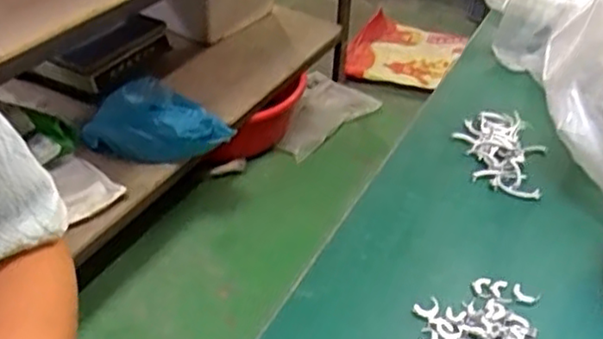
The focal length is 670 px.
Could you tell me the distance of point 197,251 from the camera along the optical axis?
4.627 ft

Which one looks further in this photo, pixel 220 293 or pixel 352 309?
pixel 220 293

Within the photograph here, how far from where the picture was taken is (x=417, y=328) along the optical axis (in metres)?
0.38

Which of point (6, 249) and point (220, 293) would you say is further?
point (220, 293)

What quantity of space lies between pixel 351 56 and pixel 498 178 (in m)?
1.59

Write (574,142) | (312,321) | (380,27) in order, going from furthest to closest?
(380,27)
(574,142)
(312,321)

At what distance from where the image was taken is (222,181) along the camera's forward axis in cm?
160.9

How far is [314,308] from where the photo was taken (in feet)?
1.28

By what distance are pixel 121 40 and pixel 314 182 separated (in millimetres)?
567

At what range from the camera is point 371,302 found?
0.39 metres

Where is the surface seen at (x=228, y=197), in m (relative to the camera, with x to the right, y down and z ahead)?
(-0.173, 0.065, 1.582)

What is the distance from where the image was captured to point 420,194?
1.538 ft

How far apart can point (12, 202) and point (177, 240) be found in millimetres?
1120

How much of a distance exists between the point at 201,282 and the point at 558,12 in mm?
933

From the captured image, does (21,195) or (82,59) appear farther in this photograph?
(82,59)

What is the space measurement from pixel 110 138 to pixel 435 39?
3.844 ft

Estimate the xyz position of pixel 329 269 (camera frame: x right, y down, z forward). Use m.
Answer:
(0.017, 0.061, 0.412)

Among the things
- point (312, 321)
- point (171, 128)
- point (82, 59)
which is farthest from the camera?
point (82, 59)

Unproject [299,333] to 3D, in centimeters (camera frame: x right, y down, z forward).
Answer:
(-0.1, 9.2, 37.6)

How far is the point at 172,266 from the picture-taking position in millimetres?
1373

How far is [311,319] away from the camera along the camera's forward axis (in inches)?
15.09

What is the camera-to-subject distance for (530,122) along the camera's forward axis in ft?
1.79

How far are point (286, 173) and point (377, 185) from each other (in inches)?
47.06
